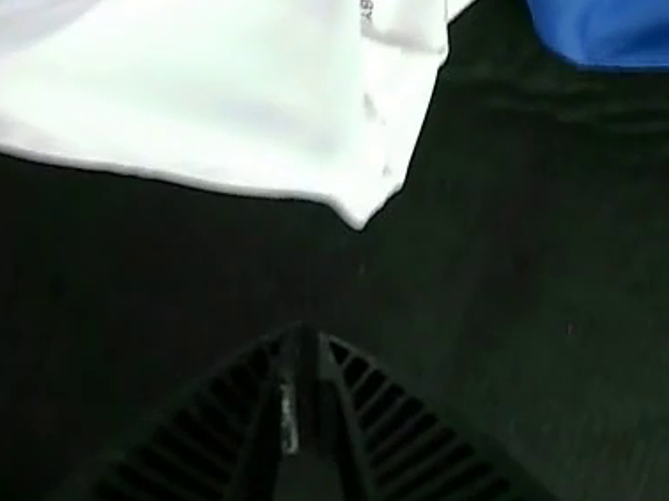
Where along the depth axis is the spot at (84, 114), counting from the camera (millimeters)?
238
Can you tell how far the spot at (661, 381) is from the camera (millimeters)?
276
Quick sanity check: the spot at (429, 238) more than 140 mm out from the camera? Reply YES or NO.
YES
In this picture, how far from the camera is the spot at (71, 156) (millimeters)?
245
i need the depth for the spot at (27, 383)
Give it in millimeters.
264
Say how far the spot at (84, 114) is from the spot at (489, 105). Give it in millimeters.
124
